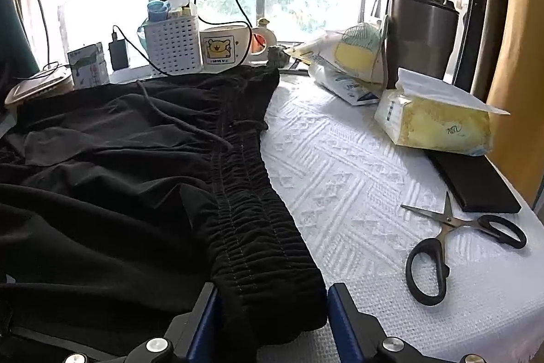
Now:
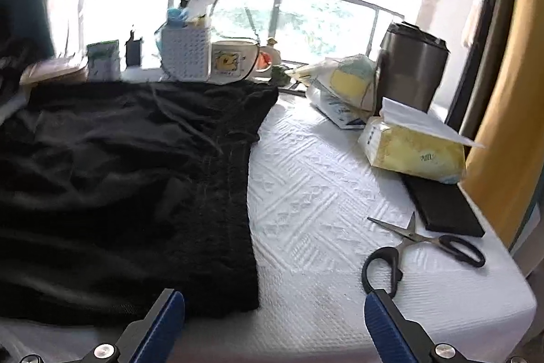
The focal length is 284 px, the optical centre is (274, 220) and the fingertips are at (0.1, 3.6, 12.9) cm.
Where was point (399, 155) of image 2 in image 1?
[423, 131]
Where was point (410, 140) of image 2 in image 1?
[433, 112]
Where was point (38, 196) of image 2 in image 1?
[39, 225]
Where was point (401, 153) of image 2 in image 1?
[425, 128]
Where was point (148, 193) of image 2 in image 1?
[161, 206]
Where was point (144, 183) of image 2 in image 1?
[152, 194]
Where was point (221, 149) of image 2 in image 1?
[230, 142]
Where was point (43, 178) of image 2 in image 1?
[41, 204]
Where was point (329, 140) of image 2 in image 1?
[342, 120]
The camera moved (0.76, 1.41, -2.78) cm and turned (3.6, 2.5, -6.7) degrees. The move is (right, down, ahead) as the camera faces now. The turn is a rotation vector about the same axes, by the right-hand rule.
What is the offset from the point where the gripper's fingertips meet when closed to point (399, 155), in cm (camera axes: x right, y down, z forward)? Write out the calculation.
Same point in image 1: (423, 131)
Lens distortion: too large to triangulate
Estimated depth ≈ 25.5 cm
Right of the camera ≈ 12.2 cm
Down from the camera ≈ -6.3 cm
Offset = (right, down, depth) - fingertips = (12.2, -6.3, 25.5) - (0.1, 3.6, 12.9) = (12.1, -9.9, 12.6) cm
Between the fingers? no
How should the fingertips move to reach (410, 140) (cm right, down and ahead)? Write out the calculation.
Same point in image 1: (433, 112)
Lens distortion: too large to triangulate
Estimated depth ≈ 24.7 cm
Right of the camera ≈ 13.3 cm
Down from the camera ≈ -7.8 cm
Offset = (right, down, depth) - fingertips = (13.3, -7.8, 24.7) - (0.1, 3.6, 12.9) = (13.2, -11.4, 11.8) cm
Between the fingers? no
